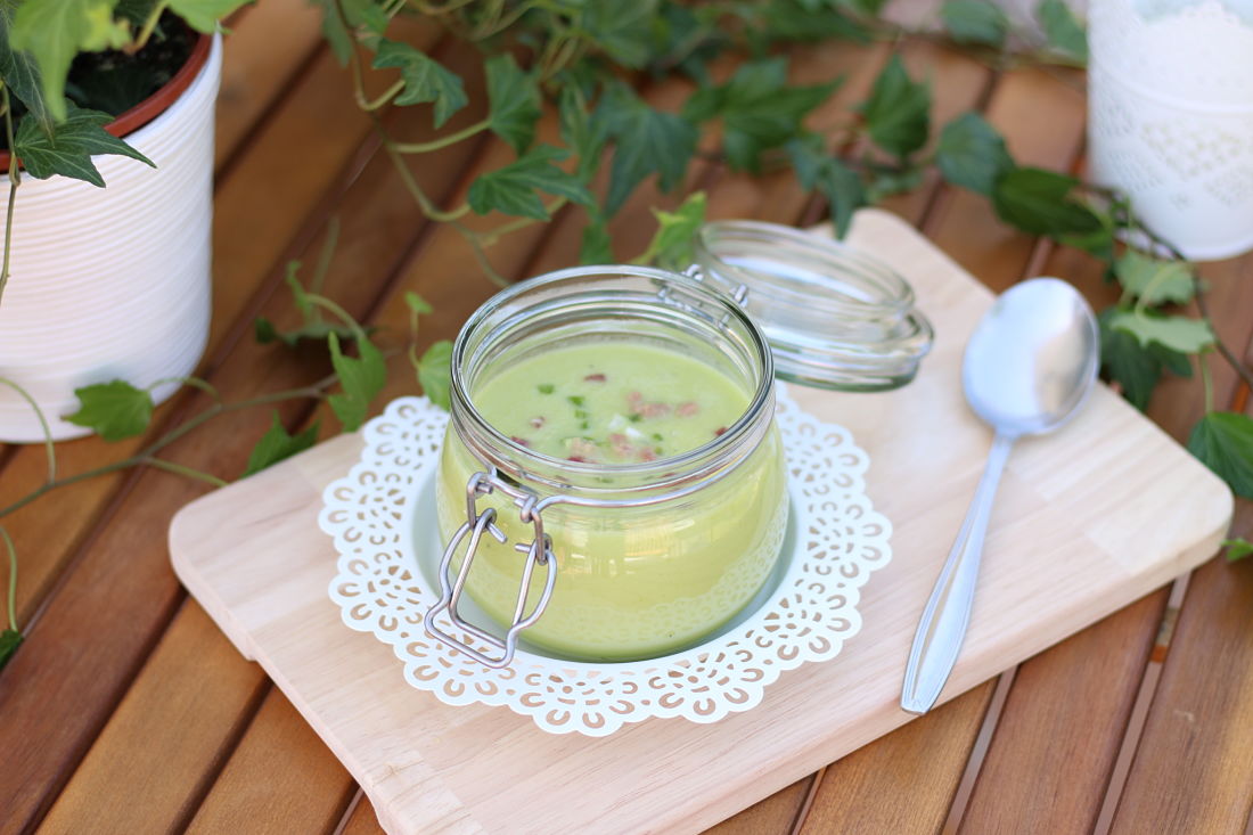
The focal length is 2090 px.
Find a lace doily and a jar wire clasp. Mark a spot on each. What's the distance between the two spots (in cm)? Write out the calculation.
Lace doily: at (604, 690), depth ≈ 61.6 cm
Jar wire clasp: at (530, 565), depth ≈ 59.1 cm
Gap across the image ≈ 4.4 cm
Depth gap = 61.6 - 59.1 = 2.5 cm
Straight-line distance = √(gap across the image² + depth gap²) = √(4.4² + 2.5²) = 5.1 cm
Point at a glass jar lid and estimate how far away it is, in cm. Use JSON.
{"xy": [818, 303], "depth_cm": 72.4}
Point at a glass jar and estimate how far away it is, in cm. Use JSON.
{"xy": [606, 514], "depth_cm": 59.9}
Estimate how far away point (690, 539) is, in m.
0.61
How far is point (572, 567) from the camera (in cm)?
60.7
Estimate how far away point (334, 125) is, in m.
0.87
